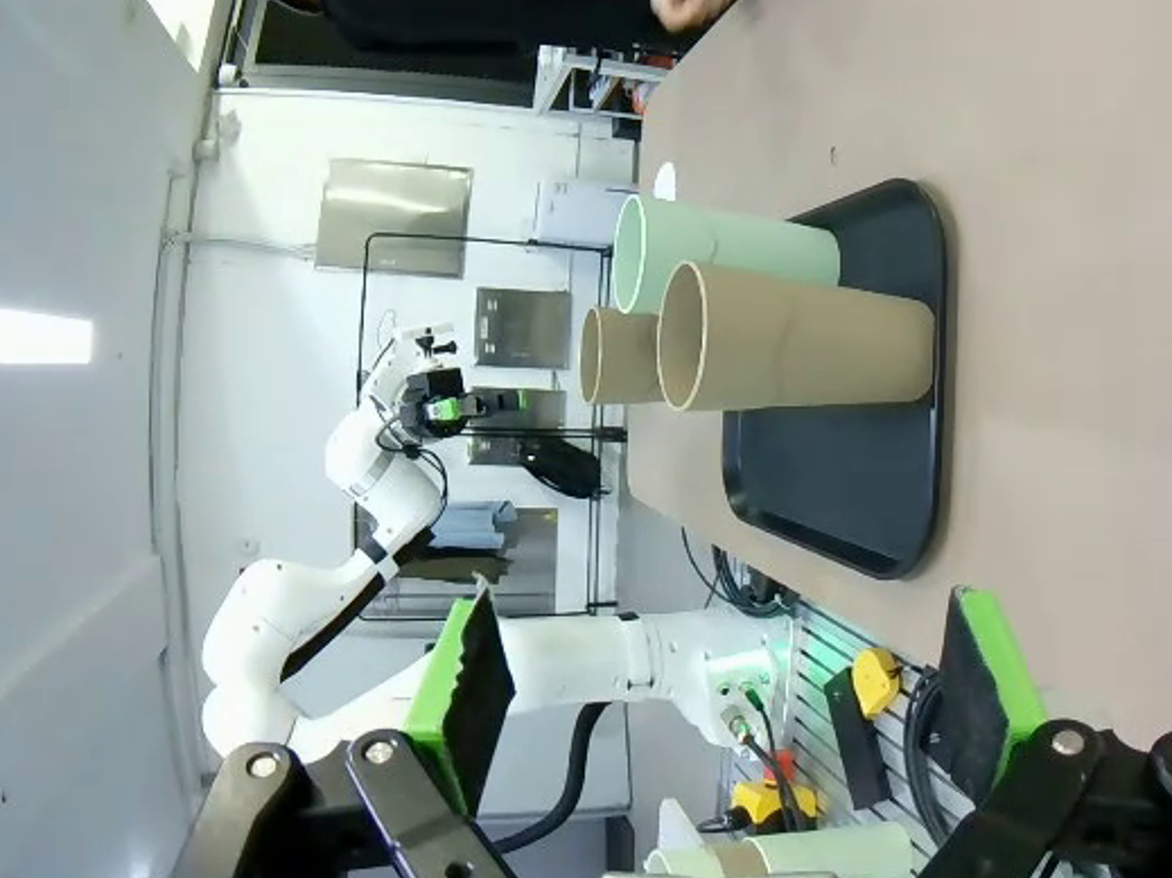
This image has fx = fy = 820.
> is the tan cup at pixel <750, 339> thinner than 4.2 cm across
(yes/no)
No
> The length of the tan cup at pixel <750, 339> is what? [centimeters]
Approximately 16.8 cm
